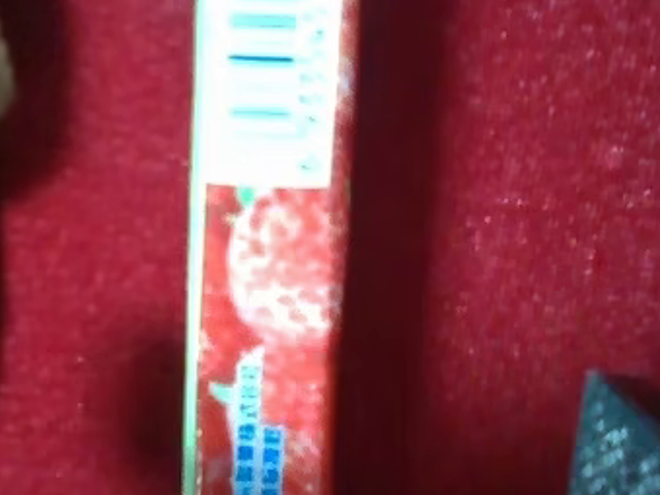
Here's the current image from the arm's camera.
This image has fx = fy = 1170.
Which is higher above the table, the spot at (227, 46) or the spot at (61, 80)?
The spot at (227, 46)
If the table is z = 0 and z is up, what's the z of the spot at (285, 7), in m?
Roughly 0.028 m
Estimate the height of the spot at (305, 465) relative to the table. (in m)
Roughly 0.030 m
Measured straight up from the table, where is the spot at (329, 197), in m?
Roughly 0.028 m
